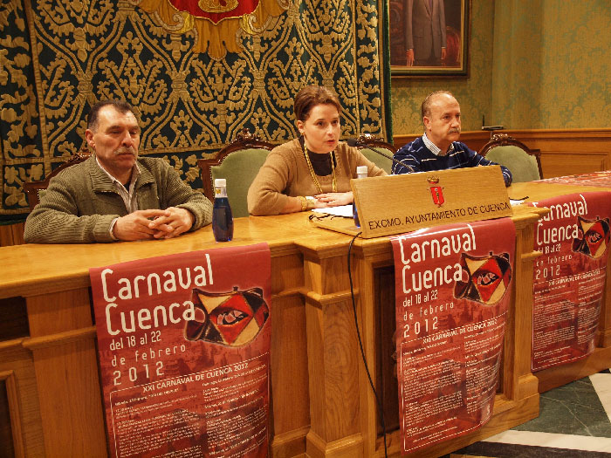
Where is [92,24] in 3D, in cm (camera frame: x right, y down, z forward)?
(-118, -113, 309)

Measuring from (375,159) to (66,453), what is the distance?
7.04ft

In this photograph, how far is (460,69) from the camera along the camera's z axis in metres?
4.81

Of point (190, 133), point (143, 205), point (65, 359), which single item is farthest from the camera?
point (190, 133)

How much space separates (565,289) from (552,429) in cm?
54

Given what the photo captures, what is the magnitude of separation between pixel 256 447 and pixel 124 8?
102 inches

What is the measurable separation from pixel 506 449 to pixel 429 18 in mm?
3649

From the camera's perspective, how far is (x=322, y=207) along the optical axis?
2.32 meters

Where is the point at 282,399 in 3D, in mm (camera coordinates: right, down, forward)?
(-69, 507, 1669)

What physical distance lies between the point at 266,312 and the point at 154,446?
0.45 m

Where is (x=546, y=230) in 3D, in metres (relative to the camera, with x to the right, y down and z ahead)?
(0.91, 0.01, 2.10)

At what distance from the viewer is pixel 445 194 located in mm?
1725

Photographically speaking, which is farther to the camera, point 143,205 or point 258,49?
point 258,49

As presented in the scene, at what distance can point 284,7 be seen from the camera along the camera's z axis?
142 inches

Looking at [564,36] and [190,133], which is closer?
[190,133]

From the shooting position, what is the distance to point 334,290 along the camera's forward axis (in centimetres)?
160

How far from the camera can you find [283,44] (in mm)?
3637

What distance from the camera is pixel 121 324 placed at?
4.50 ft

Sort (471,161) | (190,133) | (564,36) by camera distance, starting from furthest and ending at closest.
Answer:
(564,36), (190,133), (471,161)

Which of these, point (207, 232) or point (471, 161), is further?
point (471, 161)

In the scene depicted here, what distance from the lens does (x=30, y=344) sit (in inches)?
51.6

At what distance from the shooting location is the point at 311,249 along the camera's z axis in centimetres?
157

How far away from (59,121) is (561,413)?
2.80 m
